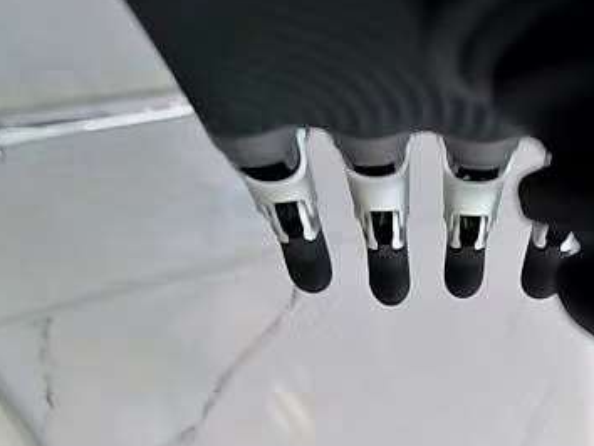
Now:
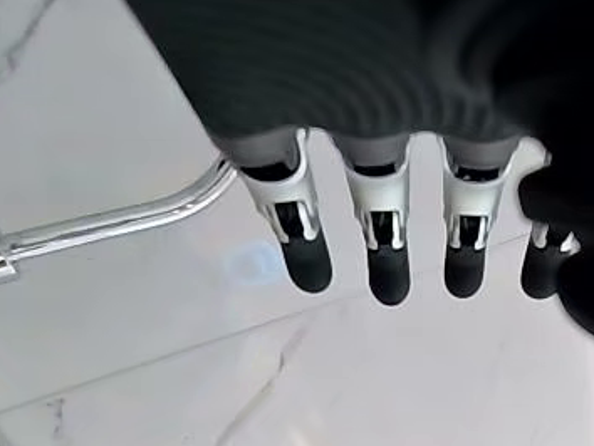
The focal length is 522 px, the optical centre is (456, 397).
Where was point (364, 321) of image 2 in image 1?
hidden
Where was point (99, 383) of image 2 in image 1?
[91, 302]
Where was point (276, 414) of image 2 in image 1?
[283, 352]
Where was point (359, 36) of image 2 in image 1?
on the gripper
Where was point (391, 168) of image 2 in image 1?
on the gripper
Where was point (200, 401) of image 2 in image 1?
[202, 332]
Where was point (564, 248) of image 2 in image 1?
on the gripper
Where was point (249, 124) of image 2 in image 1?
on the gripper
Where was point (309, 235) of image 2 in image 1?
on the gripper
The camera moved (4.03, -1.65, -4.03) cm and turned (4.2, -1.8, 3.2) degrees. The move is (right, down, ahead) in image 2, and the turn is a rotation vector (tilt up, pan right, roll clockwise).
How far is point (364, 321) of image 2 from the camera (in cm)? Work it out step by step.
Same point in image 1: hidden, so can't triangulate
Depth by eye ≈ 62.6 cm
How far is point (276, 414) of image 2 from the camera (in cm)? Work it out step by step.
Same point in image 1: (283, 352)
Lens distortion: small
With the camera's turn undone = (283, 352) rotated by (-4.2, 1.8, -3.2) degrees = (300, 400)
Shift in x = 300 − 276 = 24 px
Pixels from centre = 300 − 456 = -156 px
Depth = (focal length × move right − pixels from centre × move ahead) ÷ shift = (522 × 4.03 − (-156) × (-4.03)) ÷ 24 = (2103.66 − 628.68) ÷ 24 = 1474.98 ÷ 24 = 61.5 cm
